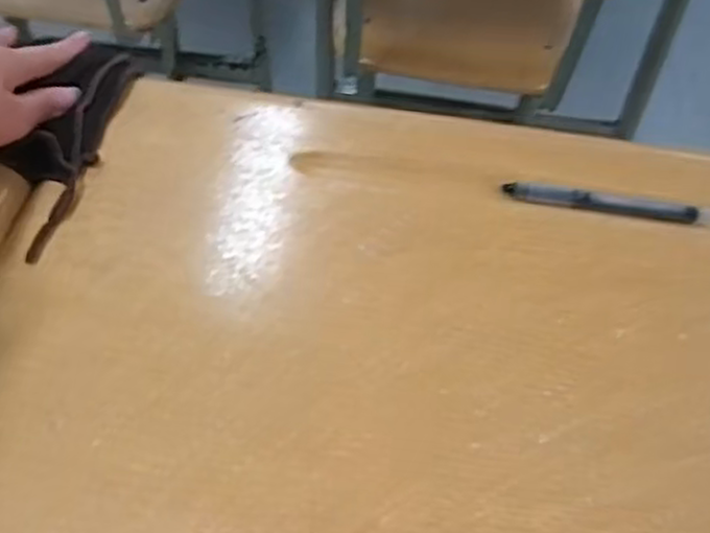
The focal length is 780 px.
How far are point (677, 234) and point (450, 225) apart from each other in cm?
12.1

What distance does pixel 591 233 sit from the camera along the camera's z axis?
413mm

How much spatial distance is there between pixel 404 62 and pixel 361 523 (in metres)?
0.857

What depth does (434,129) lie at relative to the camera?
460mm

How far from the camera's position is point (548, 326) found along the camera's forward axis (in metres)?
0.375

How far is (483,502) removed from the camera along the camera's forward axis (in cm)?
32.6

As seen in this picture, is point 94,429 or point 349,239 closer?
point 94,429

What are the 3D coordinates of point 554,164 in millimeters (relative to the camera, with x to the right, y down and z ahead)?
(113, -58, 444)

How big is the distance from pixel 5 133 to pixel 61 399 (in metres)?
0.143

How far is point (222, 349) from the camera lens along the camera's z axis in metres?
0.365

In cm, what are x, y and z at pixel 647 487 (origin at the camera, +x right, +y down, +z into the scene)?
(12.4, 9.4, 33.2)

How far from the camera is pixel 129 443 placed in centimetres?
33.8

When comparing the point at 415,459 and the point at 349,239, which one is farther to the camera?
the point at 349,239

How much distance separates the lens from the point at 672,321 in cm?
38.3

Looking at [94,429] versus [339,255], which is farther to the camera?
[339,255]

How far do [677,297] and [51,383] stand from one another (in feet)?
0.990

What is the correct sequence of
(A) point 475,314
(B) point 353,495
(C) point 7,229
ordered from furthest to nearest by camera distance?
(C) point 7,229 → (A) point 475,314 → (B) point 353,495

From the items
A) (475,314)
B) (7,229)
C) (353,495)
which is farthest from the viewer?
(7,229)

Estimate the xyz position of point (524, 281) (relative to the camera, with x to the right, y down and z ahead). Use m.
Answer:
(0.084, 0.008, 0.390)

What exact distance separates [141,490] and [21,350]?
0.092m

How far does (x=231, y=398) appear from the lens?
0.351 m

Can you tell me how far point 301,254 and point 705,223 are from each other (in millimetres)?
216

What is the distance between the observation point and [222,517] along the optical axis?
32.0 centimetres
